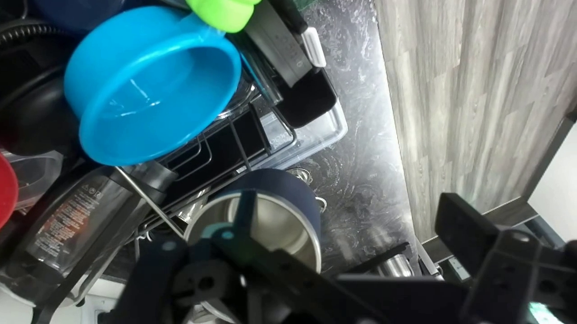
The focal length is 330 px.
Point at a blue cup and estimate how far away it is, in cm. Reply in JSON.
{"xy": [153, 74], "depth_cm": 25.0}
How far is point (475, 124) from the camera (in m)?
2.780
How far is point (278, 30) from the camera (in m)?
0.207
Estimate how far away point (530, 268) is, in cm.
9.2
